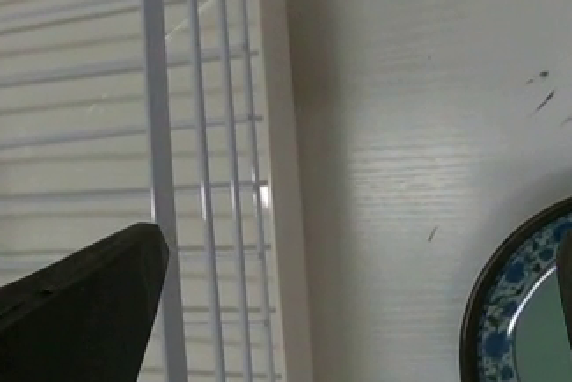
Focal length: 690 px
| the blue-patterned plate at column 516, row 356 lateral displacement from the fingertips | Right: 0.064 m |
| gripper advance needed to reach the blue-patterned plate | 0.049 m |
